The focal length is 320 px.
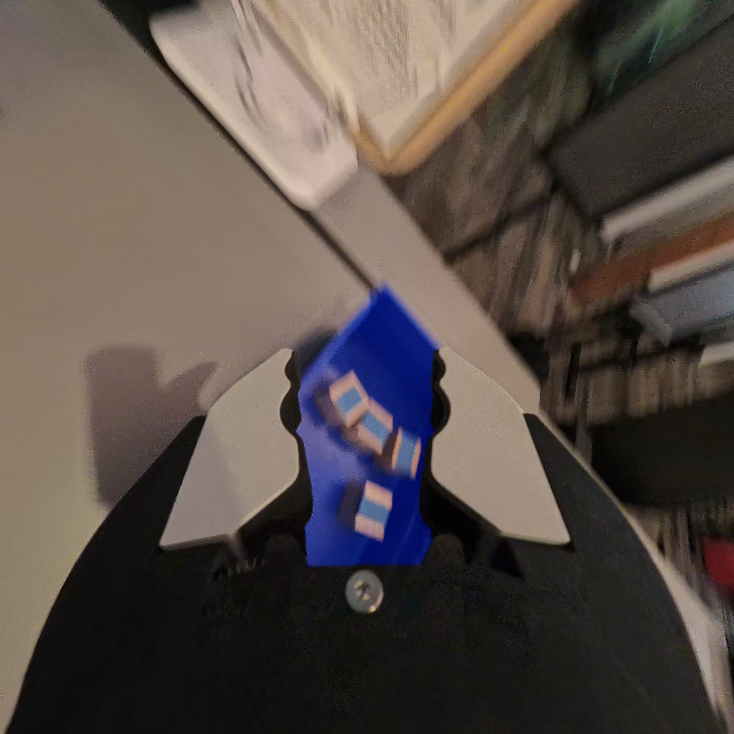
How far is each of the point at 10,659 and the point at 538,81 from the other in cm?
502.0

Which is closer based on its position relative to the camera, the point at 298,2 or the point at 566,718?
the point at 566,718

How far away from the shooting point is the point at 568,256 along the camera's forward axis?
2.859 metres

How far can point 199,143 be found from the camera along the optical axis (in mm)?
358

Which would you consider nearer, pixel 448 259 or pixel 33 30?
pixel 33 30

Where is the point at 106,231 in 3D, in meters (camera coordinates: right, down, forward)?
(-0.236, -0.123, 0.291)

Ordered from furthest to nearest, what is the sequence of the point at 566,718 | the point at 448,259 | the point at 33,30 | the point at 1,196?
the point at 448,259 → the point at 33,30 → the point at 1,196 → the point at 566,718

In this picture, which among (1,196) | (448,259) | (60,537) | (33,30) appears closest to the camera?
(60,537)

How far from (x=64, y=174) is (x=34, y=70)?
0.317 feet

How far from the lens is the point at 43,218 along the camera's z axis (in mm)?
268

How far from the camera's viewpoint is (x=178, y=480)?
7.3cm

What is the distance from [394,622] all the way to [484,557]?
0.089 feet

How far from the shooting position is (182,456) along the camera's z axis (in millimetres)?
79

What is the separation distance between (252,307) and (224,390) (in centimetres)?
9.8

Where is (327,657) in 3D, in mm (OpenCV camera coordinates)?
(-5, 39, 43)

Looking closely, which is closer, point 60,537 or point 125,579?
point 125,579

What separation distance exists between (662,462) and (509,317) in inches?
47.56

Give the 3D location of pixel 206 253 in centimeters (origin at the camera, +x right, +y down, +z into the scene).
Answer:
(-16.9, -12.0, 33.8)

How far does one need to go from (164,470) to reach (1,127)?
38.5 centimetres

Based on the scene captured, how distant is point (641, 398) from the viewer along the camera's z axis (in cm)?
312.9

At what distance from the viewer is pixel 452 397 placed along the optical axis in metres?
0.099

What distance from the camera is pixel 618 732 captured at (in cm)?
3.7

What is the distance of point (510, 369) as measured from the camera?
2.051ft
